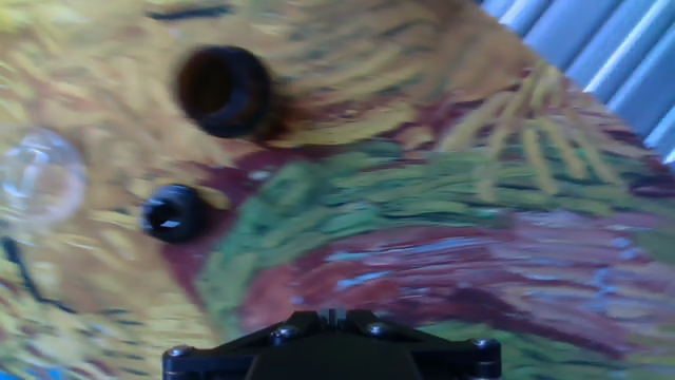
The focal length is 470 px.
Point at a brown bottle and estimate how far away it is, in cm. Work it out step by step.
Pixel: (224, 86)
Endpoints: (177, 92), (272, 92)
Size in the image = 272 − 177 = 95 px
Actual size ≈ 5.5 cm
Depth = focal length × actual size / size in the image = 470 × 5.5 / 95 = 27.2 cm
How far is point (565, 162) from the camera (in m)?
0.35
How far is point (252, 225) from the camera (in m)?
0.36
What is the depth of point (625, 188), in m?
0.35
